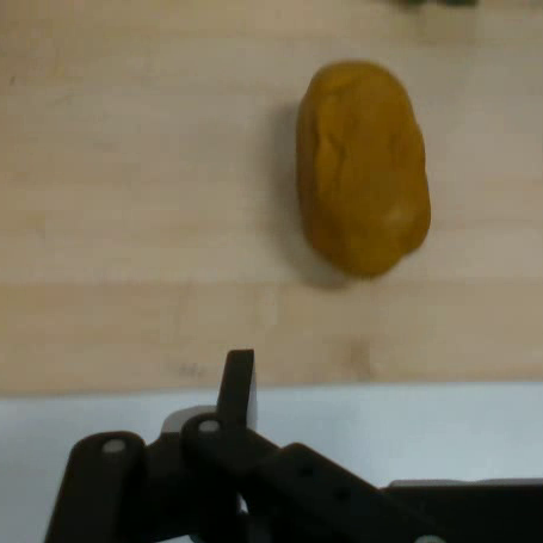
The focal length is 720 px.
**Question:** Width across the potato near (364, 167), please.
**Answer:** 5.2 centimetres

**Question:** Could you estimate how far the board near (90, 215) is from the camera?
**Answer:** 31.4 centimetres

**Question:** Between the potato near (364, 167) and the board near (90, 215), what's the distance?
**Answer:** 12.2 centimetres

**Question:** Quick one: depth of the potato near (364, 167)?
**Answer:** 27.6 centimetres

